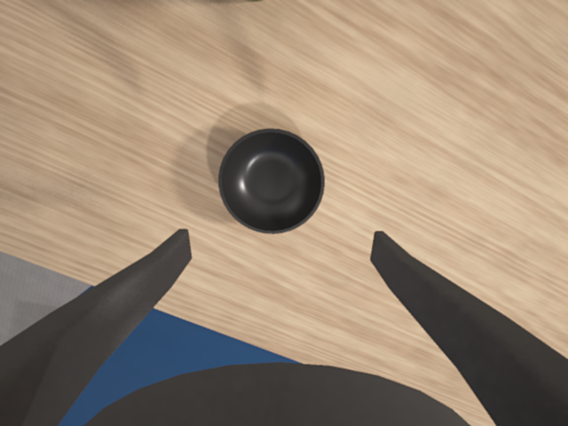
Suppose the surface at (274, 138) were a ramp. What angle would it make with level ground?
60°.

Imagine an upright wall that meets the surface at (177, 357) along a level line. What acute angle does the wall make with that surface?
0°.

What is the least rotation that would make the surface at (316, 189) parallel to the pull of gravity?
28°.

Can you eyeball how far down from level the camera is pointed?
73°.

